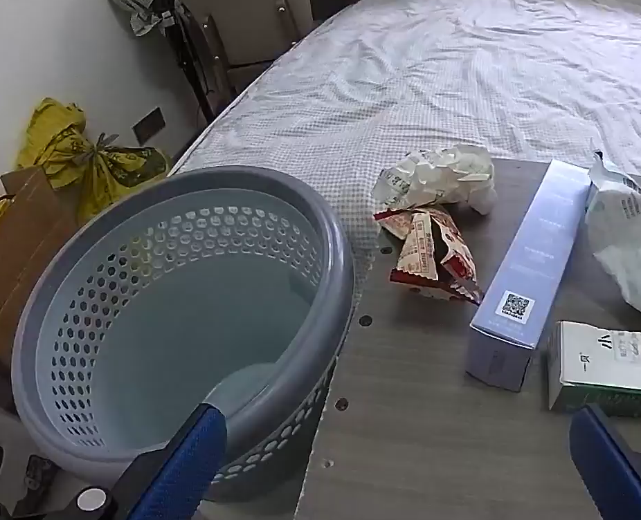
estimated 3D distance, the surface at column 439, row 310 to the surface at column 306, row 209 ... 0.121 metres
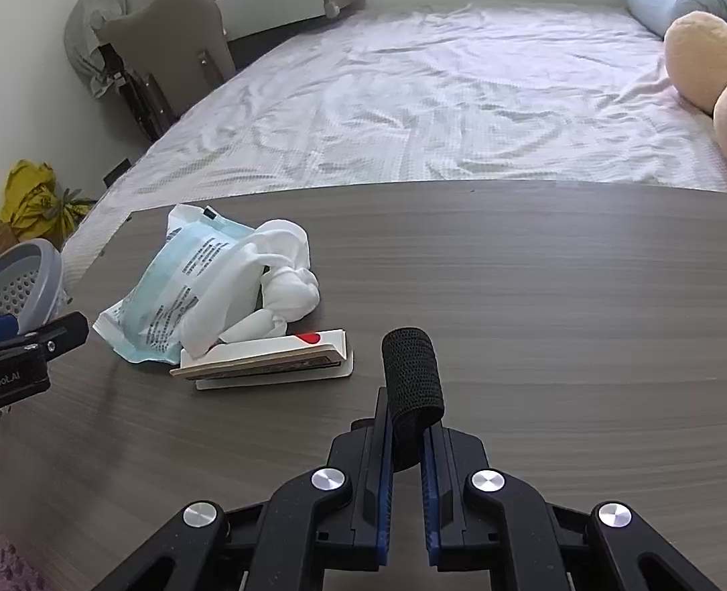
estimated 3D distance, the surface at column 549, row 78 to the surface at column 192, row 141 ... 0.678 metres
